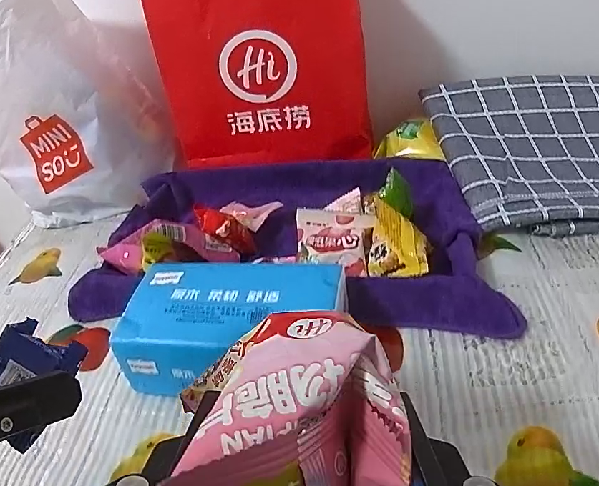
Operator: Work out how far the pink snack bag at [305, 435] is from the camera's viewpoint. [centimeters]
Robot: The depth is 8.0cm.
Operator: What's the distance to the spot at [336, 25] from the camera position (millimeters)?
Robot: Approximately 417mm.
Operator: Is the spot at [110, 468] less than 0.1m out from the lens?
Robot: No.
